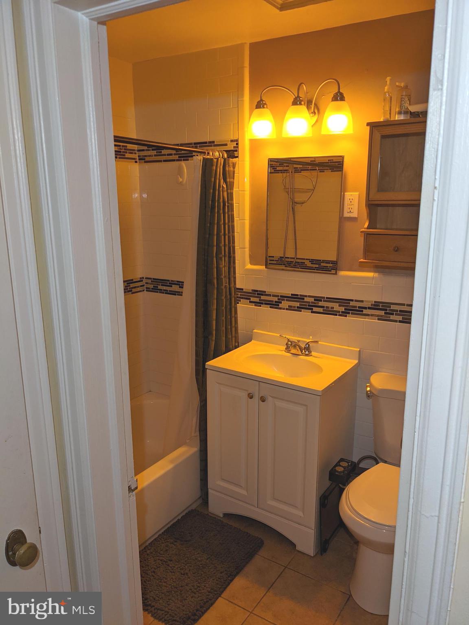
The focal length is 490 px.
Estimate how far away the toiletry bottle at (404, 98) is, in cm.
205.0
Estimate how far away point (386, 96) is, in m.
2.048
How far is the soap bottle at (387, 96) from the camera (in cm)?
206.9
